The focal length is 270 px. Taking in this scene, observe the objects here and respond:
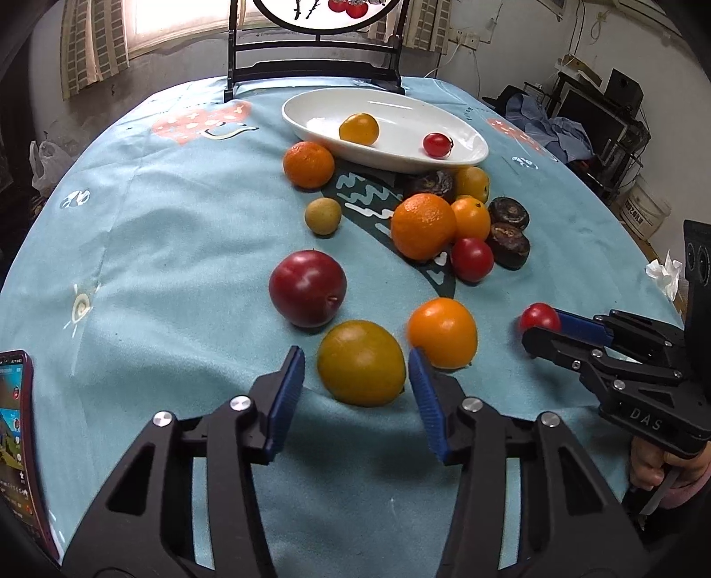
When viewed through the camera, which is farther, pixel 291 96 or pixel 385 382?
pixel 291 96

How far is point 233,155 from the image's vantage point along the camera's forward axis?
244mm

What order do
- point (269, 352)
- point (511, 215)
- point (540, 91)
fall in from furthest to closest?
point (540, 91)
point (511, 215)
point (269, 352)

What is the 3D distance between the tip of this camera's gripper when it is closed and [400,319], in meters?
0.039

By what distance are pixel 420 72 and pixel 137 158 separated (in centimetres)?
121.2

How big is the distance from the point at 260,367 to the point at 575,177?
2.035 feet

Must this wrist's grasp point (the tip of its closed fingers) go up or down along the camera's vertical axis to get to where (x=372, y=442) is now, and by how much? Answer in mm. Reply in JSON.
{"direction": "down", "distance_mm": 36}

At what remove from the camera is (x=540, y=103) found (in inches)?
38.61

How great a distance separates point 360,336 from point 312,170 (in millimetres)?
152

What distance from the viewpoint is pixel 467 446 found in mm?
61

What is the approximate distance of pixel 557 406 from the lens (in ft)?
0.415

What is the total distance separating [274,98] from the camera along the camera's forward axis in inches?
14.14

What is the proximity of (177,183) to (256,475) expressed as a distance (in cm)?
24.3

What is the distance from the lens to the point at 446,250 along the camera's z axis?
198mm

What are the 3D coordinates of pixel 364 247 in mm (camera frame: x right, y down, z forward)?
(6, -23, 188)

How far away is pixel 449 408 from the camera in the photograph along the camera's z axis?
0.077 metres

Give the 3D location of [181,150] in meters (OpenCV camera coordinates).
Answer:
(-0.201, -0.151, 0.242)

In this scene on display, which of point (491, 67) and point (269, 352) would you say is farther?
point (491, 67)

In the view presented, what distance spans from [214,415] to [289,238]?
13.5cm

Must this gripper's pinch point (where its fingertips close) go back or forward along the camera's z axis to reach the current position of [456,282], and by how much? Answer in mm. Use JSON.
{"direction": "forward", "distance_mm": 48}

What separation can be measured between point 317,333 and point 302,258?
0.041 metres

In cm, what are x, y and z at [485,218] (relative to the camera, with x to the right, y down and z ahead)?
(9.6, -4.6, 18.2)

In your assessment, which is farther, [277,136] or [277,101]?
[277,101]

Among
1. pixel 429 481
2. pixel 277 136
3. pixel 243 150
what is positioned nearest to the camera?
pixel 429 481

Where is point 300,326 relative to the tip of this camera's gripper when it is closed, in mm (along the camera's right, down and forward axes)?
(-28, -12, 5)

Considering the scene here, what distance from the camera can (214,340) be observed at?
0.130 metres

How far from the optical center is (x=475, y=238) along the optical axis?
183 mm
